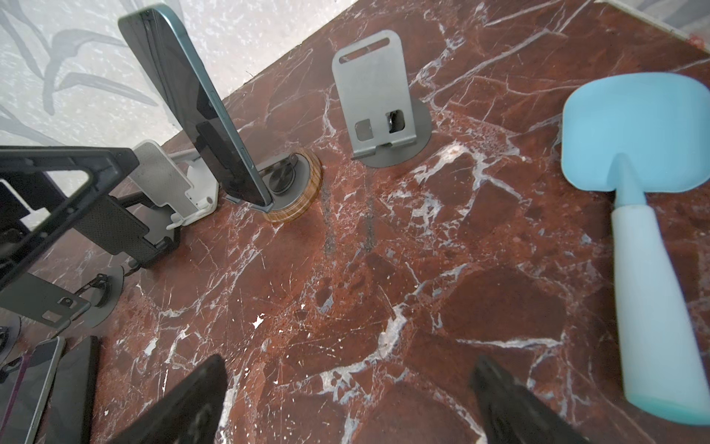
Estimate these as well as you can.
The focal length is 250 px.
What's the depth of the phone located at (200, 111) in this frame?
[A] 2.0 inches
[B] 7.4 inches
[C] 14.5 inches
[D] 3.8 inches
B
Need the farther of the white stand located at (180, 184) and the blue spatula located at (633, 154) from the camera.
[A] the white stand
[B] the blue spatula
A
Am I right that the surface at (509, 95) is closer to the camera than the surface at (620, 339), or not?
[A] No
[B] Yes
A
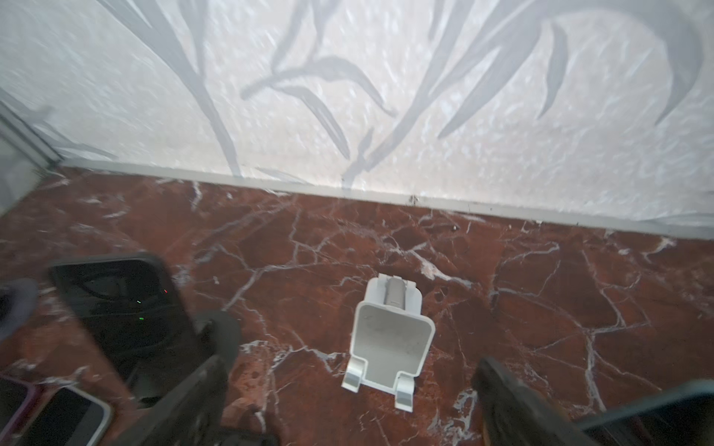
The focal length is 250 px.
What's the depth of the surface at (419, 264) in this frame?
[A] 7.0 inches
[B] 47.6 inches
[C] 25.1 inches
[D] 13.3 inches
D
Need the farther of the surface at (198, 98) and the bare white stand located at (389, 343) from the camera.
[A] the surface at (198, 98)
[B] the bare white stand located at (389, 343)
A
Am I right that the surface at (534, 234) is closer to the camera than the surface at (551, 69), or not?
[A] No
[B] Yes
A
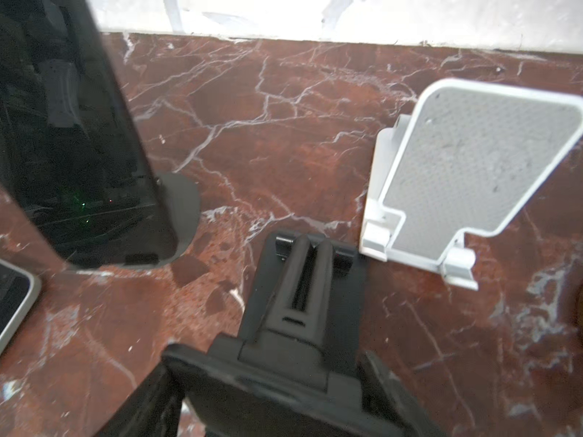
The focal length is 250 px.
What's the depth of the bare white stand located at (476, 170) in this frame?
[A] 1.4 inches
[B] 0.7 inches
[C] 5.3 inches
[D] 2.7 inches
C
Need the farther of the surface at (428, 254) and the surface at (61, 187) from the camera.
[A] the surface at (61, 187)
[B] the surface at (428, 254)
B
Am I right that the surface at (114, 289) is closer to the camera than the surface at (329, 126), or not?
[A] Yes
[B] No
A
